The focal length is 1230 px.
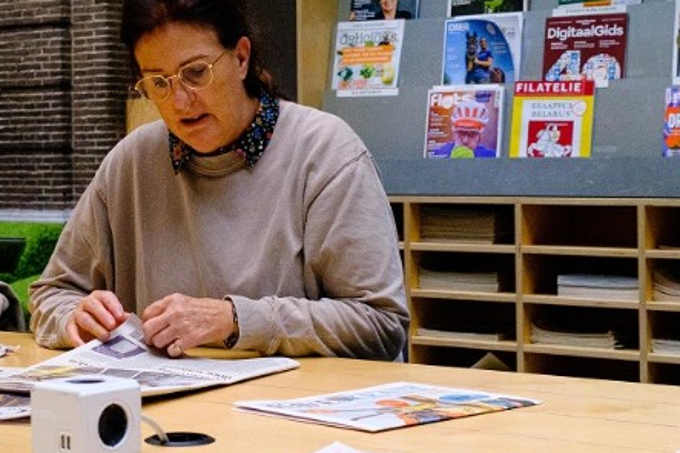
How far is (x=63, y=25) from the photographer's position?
27.4ft

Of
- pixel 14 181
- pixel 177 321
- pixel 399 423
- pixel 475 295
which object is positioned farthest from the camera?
pixel 14 181

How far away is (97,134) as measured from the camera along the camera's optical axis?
8.26 meters

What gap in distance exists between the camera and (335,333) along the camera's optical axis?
2.14 m

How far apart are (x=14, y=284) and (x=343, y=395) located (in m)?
4.28

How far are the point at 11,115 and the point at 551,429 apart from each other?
24.9 feet

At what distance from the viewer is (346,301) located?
7.25 ft

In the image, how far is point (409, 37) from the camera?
492cm

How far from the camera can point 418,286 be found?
4.61 meters

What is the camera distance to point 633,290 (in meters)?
4.14

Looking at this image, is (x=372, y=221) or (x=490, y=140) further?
(x=490, y=140)

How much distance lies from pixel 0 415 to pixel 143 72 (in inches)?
34.5

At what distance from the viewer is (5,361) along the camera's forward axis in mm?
2136

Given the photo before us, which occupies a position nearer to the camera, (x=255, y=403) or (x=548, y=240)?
(x=255, y=403)

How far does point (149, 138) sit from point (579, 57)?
8.07 feet

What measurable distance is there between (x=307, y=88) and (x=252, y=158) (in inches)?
107

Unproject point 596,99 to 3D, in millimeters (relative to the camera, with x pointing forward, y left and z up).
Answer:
(4420, -915, 456)

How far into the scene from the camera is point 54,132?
841 centimetres

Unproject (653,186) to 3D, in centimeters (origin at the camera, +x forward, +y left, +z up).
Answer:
(404, -102, 13)

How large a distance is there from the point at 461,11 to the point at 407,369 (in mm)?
3034

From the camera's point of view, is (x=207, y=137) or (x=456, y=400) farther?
(x=207, y=137)

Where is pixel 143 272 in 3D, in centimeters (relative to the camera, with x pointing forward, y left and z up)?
(240, 39, -9)

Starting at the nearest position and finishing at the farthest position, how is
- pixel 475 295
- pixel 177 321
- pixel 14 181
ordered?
pixel 177 321 → pixel 475 295 → pixel 14 181
